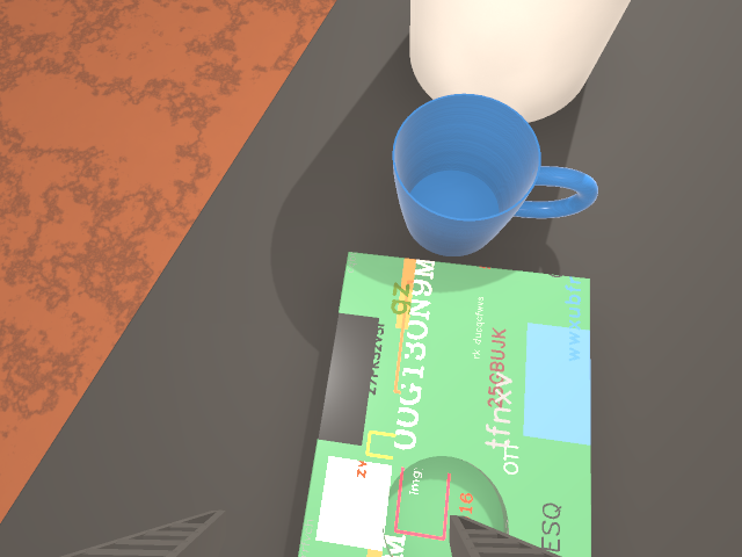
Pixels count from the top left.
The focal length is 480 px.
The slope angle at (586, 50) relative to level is 89 deg.
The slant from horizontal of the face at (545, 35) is 89 deg.
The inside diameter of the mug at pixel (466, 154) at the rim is 72 mm.
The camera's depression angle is 71 deg.
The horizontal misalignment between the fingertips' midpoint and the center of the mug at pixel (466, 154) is 166 mm.
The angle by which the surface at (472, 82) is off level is 89 deg.
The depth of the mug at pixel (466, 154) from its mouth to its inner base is 62 mm.
